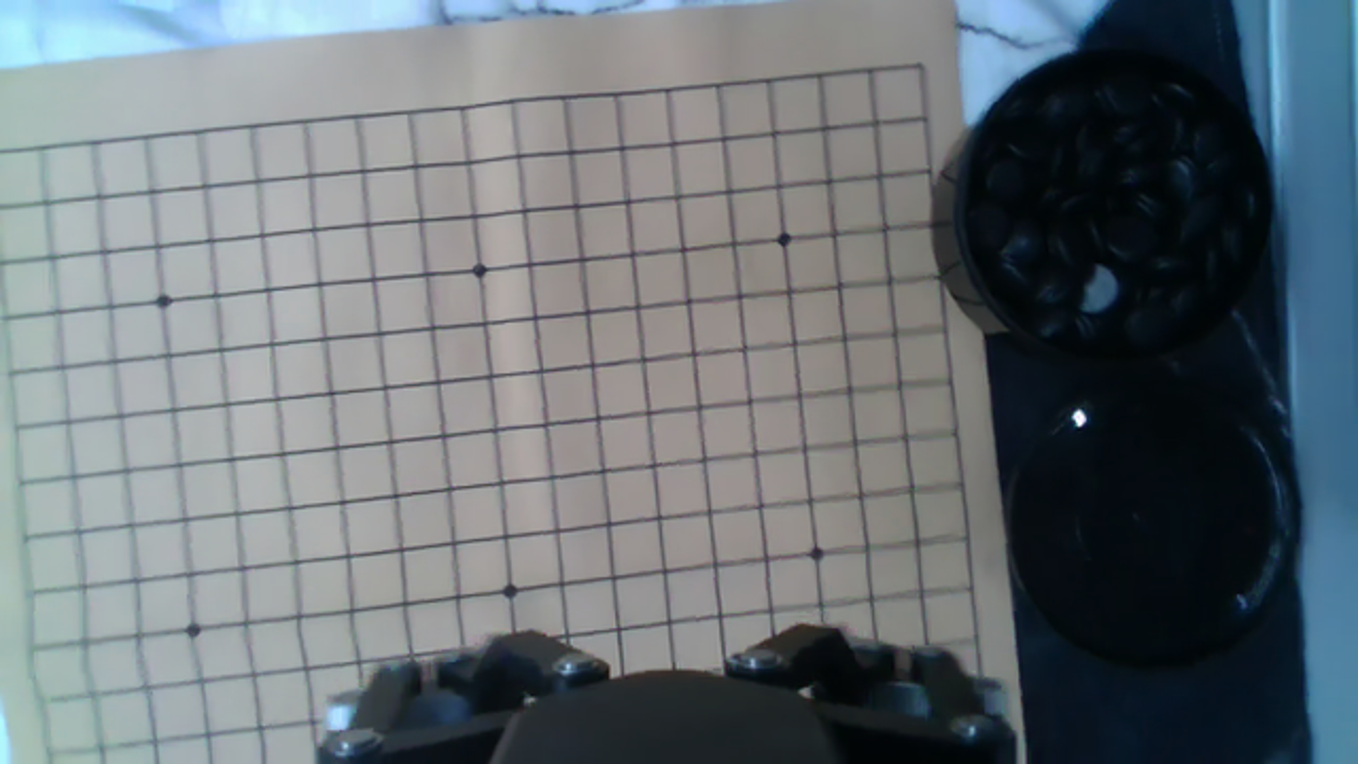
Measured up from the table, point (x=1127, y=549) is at 0 inches.
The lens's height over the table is 17 inches.
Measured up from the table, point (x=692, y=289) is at 0 inches.
